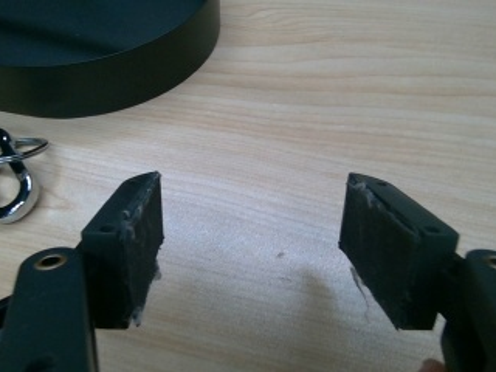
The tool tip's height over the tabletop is 2 cm.
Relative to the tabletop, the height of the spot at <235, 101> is 0 cm.
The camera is 12 cm above the tabletop.
